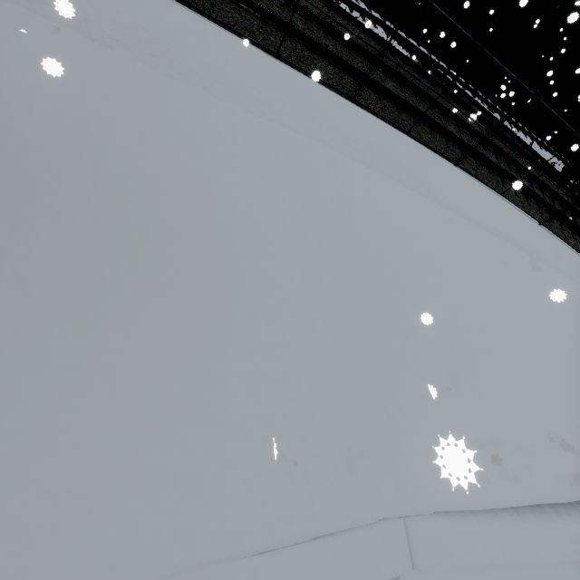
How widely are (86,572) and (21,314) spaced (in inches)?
59.3

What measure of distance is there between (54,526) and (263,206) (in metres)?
3.08

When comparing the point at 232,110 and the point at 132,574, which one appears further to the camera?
the point at 232,110

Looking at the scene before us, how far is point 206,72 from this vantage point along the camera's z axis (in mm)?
4594

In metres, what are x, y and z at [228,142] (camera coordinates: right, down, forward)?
(-0.79, -1.90, 3.73)

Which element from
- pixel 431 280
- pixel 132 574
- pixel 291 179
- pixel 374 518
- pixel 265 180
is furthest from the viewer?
pixel 431 280

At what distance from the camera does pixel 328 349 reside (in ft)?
9.37

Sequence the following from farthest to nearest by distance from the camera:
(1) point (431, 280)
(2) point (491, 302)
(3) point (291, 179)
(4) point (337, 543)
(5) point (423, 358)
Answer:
1. (2) point (491, 302)
2. (1) point (431, 280)
3. (3) point (291, 179)
4. (5) point (423, 358)
5. (4) point (337, 543)

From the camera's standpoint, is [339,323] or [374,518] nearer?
[374,518]

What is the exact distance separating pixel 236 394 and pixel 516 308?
546 centimetres

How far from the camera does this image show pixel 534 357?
4.68 meters

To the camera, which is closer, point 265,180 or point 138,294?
point 138,294

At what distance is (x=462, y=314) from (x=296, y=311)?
2.88 m

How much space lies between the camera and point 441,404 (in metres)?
3.19

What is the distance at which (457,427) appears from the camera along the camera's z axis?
10.3ft

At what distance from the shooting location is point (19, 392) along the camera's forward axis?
1684mm

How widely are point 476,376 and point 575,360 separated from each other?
330 cm

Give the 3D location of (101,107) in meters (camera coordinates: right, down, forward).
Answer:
(-1.97, -1.90, 3.02)

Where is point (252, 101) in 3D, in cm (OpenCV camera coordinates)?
(-63, -317, 487)

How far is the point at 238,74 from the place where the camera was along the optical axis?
5.04m

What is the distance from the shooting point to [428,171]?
713cm

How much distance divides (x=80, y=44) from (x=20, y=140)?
182 cm

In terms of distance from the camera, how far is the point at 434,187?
22.4ft
